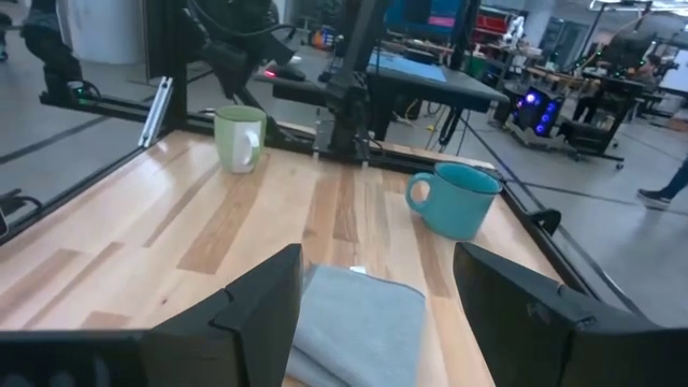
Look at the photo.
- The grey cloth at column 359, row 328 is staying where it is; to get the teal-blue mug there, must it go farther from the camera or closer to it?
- Closer.
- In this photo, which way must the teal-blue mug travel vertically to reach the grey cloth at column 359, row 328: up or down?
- Down.
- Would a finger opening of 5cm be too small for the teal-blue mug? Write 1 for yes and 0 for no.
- 1
